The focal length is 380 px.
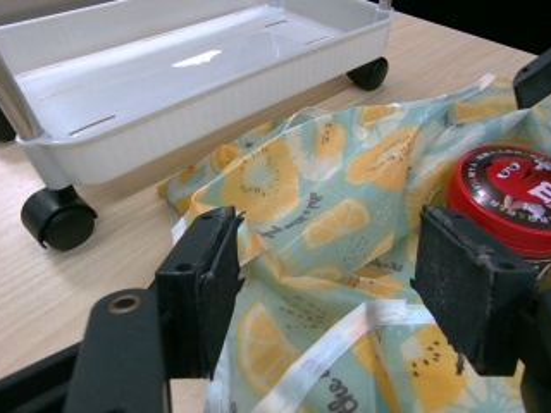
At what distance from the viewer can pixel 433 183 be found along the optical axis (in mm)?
203

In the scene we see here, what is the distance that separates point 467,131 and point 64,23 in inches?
13.81

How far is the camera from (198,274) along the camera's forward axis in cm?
7.4

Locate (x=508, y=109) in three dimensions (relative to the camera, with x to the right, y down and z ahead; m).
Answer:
(0.149, -0.062, 0.227)

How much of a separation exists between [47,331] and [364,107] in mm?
220

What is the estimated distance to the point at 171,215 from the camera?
26.8 cm

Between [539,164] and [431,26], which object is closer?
[539,164]

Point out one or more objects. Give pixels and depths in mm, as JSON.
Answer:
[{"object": "tub", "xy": [526, 195], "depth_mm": 167}, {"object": "castor", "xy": [59, 215], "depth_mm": 232}]

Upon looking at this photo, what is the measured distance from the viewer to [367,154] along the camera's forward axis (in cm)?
20.7

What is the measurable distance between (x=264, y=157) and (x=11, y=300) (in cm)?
16.9

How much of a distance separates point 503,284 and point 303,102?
31.2cm

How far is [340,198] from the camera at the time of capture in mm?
190

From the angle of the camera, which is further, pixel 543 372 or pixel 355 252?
pixel 355 252

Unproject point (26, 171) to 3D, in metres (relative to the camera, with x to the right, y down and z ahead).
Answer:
(-0.198, -0.028, 0.310)

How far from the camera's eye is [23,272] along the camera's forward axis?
0.240 metres

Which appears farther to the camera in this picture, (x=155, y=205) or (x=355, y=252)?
(x=155, y=205)

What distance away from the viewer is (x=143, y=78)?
1.104 feet

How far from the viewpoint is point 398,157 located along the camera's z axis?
195mm
